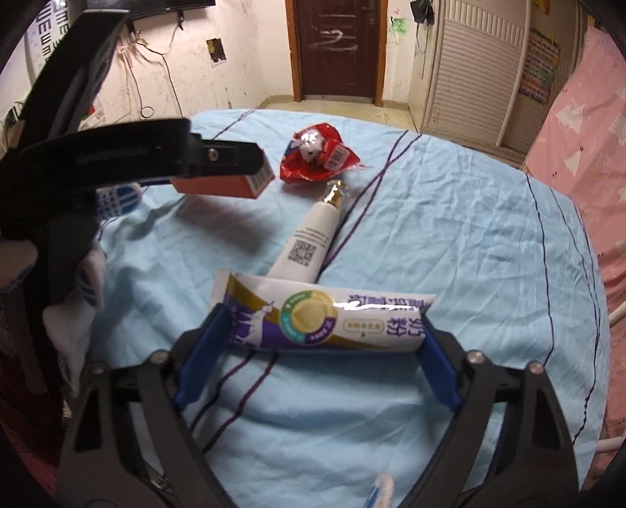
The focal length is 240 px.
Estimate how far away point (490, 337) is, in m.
0.105
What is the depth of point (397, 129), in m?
0.240
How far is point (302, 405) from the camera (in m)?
0.091
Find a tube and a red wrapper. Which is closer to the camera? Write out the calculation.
Tube: at (277, 314), depth: about 10.5 cm
Red wrapper: at (316, 156), depth: about 17.3 cm
Depths: 10.5 < 17.3
Closer: tube
